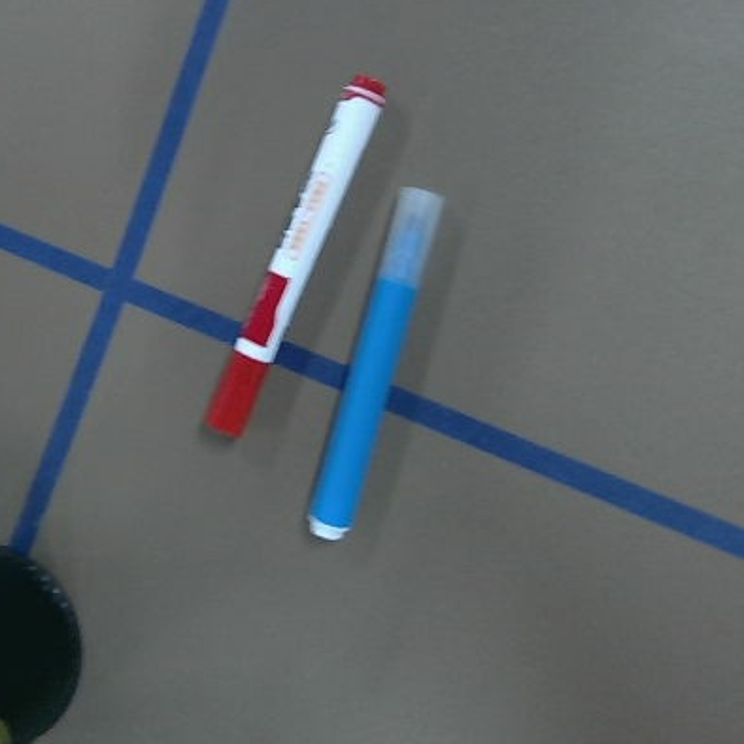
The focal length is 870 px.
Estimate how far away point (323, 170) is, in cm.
32.4
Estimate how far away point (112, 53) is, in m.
0.358
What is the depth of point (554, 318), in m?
0.315
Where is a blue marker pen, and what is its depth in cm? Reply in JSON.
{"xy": [420, 206], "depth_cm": 32.0}
